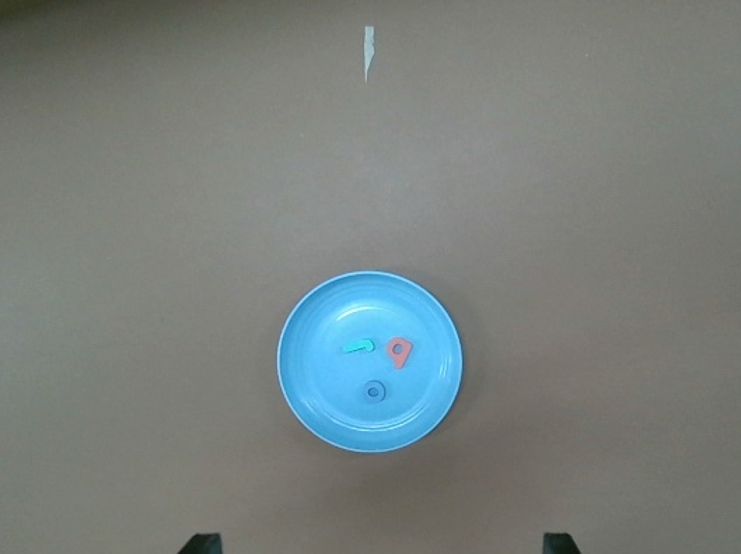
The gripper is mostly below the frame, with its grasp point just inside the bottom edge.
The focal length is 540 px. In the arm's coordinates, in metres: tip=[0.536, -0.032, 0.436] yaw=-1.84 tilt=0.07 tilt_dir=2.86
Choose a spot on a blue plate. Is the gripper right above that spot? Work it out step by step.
Blue plate: at (369, 349)
Where the gripper would land: (410, 333)
Error right in the picture ~ -0.045 m
Error up in the picture ~ -0.017 m
Picture right, in the arm's axes = (cos(yaw), sin(yaw)) = (cos(-1.84), sin(-1.84)) = (-0.266, -0.964)
Picture up, in the arm's axes = (-sin(yaw), cos(yaw)) = (0.964, -0.266)
Move = error right * picture right + error up * picture up = -0.045 * (-0.266, -0.964) + (-0.017) * (0.964, -0.266) = (-0.004, 0.048) m
Goal = tip + move = (0.536, -0.032) + (-0.004, 0.048) = (0.532, 0.016) m
Length of the move = sqrt((-0.004)**2 + 0.048**2) = 0.048 m
Lined up (within 0.02 m)? 0.048 >= 0.02, so no
